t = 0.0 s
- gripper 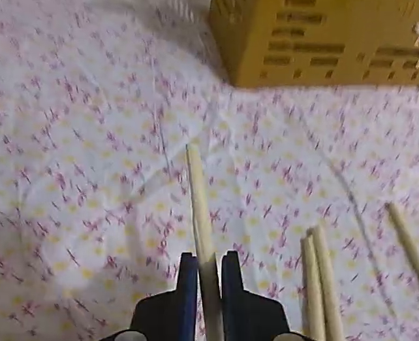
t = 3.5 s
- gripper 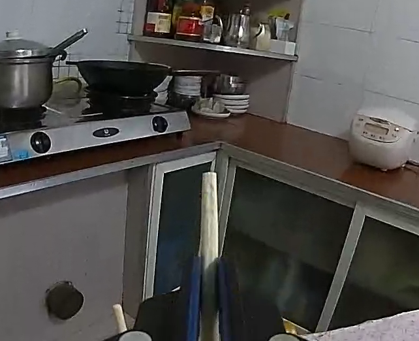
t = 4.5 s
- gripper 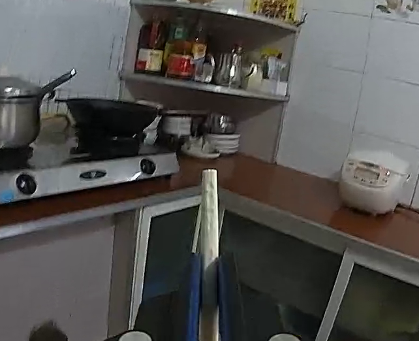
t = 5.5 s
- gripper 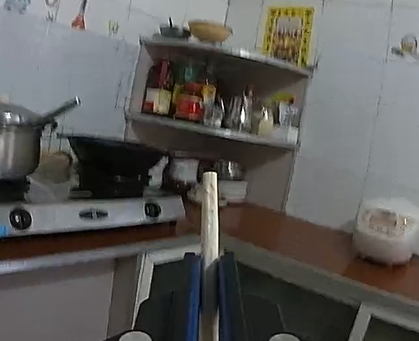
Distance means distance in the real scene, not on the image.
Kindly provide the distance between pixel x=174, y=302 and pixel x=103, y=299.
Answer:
108.9 cm.
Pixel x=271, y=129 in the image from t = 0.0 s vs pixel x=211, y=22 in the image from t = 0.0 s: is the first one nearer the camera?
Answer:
Yes.
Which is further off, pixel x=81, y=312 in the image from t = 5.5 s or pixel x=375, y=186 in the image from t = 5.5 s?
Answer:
Pixel x=375, y=186 in the image from t = 5.5 s.
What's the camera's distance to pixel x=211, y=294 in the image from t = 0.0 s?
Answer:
11.6 cm.
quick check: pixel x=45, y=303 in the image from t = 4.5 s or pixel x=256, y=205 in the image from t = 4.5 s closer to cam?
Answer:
Pixel x=45, y=303 in the image from t = 4.5 s.
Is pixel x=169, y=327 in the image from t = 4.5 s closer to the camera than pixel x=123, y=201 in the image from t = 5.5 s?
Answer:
Yes.
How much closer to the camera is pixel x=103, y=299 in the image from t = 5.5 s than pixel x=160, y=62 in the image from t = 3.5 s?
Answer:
72.0 cm.
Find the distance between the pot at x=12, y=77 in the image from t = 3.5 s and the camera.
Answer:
93.5 cm.
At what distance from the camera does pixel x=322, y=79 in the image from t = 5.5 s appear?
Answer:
171.2 cm.
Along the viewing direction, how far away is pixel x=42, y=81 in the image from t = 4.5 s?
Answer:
141.3 cm.
